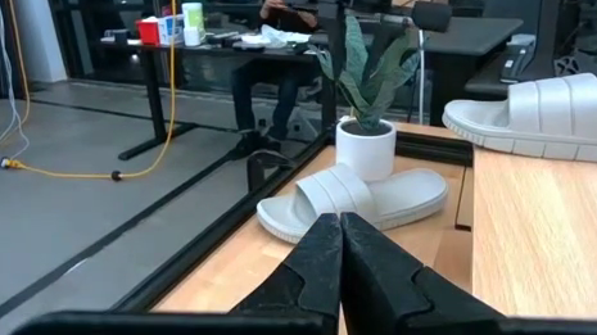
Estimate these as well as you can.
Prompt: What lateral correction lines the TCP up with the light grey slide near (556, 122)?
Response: Estimate: 213 millimetres right.

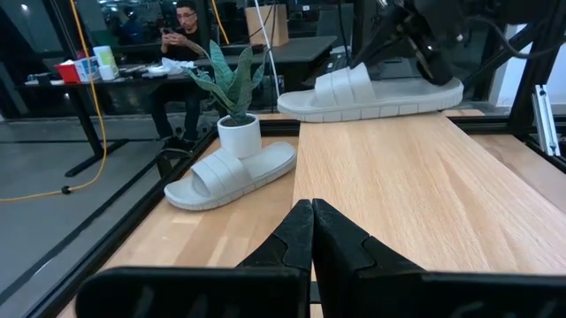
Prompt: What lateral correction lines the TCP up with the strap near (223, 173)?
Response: Estimate: 119 millimetres left.

